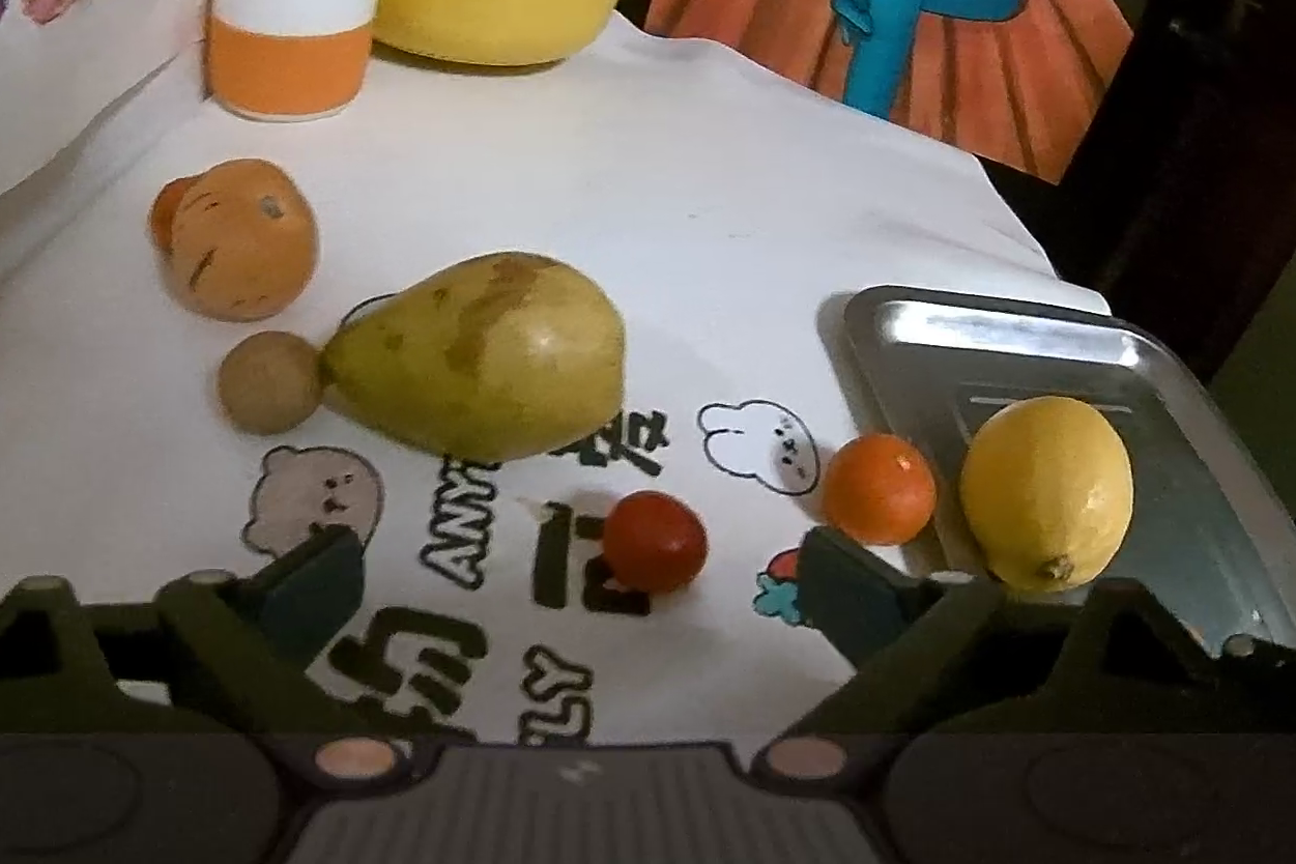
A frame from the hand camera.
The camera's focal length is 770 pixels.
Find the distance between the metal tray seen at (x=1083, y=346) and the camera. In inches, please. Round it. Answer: roughly 12 inches
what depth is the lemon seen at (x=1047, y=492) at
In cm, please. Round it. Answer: roughly 18 centimeters
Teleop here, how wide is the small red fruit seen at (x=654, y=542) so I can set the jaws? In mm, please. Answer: roughly 25 millimeters
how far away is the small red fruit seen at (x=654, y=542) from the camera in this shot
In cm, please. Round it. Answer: roughly 17 centimeters
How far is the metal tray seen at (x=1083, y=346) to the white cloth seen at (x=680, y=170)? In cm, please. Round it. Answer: roughly 22 centimeters
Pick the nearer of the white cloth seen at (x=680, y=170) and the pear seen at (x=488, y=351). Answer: the pear
